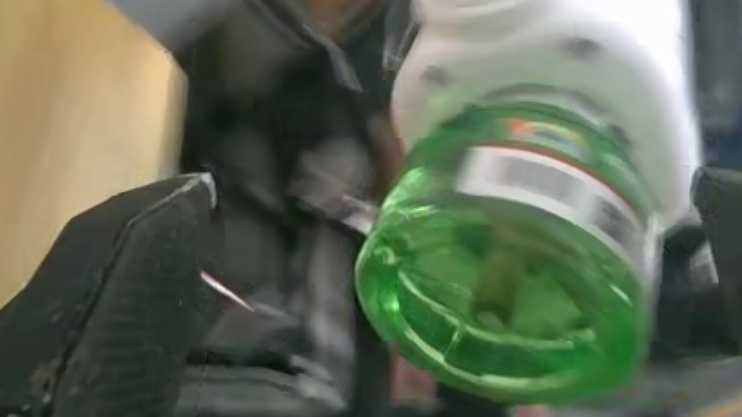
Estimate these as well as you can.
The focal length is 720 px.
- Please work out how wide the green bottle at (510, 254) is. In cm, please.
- The width across the green bottle at (510, 254) works out to 4.0 centimetres.
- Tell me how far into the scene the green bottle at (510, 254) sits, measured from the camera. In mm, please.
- Relative to the camera, the green bottle at (510, 254) sits at a depth of 99 millimetres.
